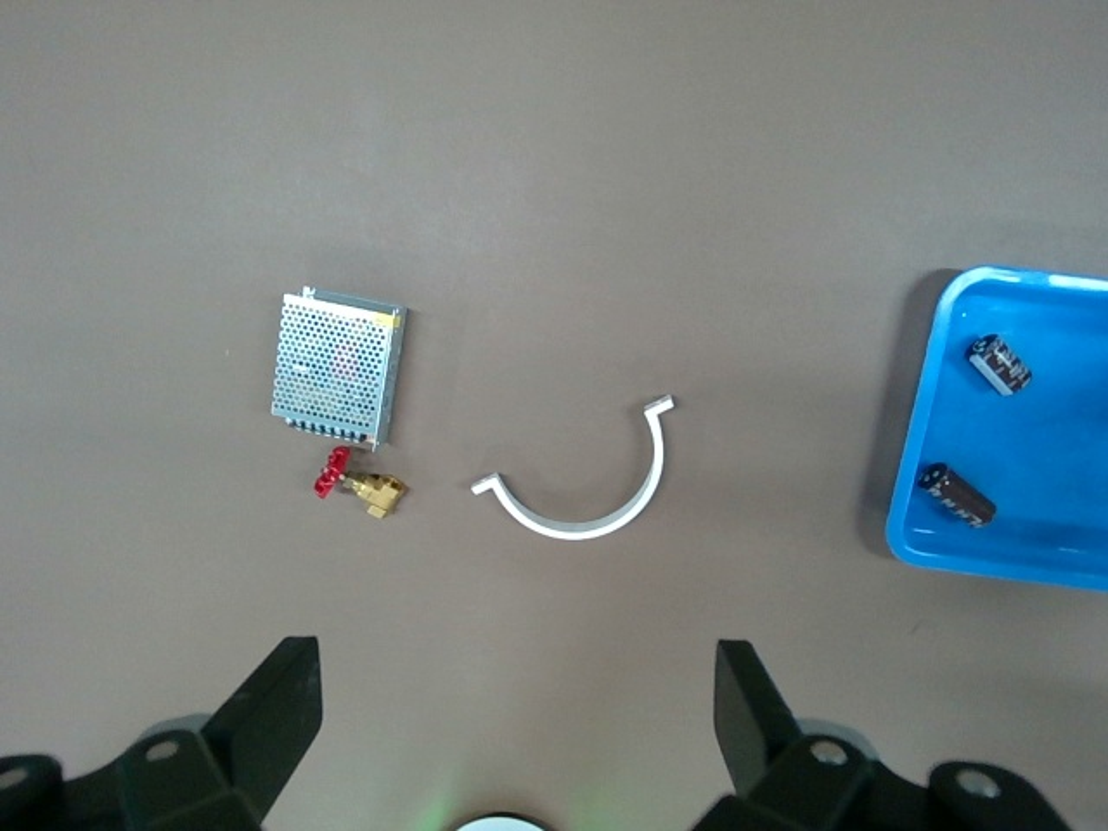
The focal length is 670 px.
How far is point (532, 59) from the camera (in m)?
0.561
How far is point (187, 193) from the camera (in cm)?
60.2
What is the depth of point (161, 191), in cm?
60.4
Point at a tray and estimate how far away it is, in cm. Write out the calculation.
Pixel: (1029, 449)
Edges: (994, 575), (1030, 271)
Size in pixels = sqrt((1030 - 994)**2 + (575 - 271)**2) = 306 px
Physical size ~ 26.3 cm
Depth = focal length * physical size / size in pixels = 670 * 26.3 / 306 = 57.6 cm
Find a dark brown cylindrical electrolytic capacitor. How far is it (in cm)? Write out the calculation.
Pixel: (963, 501)
Edges: (925, 469), (989, 521)
Size in pixels = sqrt((989 - 925)**2 + (521 - 469)**2) = 82 px
Physical size ~ 6.9 cm
Depth = focal length * physical size / size in pixels = 670 * 6.9 / 82 = 56.4 cm
